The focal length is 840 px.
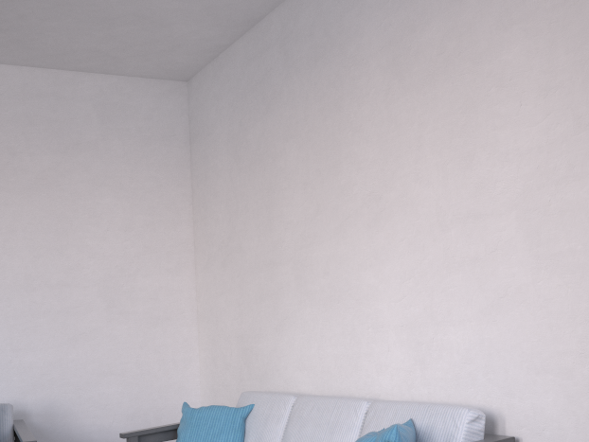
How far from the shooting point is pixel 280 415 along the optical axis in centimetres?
416

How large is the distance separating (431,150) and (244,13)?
1840 mm

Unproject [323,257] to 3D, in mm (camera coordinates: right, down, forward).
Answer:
(147, 188, 4259)

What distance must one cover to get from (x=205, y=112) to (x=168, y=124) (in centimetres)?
35

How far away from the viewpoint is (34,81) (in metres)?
5.53

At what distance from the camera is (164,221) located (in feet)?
19.0

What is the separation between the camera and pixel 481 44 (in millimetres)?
3201

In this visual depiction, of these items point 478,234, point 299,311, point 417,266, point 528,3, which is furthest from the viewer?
point 299,311

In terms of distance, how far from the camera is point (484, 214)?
3.17 m

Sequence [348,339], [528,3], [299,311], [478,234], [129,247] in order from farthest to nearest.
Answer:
[129,247], [299,311], [348,339], [478,234], [528,3]

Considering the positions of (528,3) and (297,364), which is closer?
(528,3)

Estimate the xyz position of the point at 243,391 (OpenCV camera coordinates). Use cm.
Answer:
(-31, 104, 510)

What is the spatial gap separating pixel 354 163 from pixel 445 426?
1.44 m

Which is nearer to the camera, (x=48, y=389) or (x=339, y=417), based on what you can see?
(x=339, y=417)

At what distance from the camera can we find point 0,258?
17.3 ft

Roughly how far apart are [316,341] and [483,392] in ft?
4.23

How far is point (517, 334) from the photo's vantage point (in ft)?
9.86

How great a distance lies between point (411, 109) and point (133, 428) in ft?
10.0

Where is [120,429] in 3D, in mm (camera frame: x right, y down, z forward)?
(-1126, 1351, 5450)

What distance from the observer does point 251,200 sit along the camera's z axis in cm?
503

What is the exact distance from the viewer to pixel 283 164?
15.3 feet

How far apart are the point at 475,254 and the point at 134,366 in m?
3.04

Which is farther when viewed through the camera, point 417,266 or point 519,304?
point 417,266
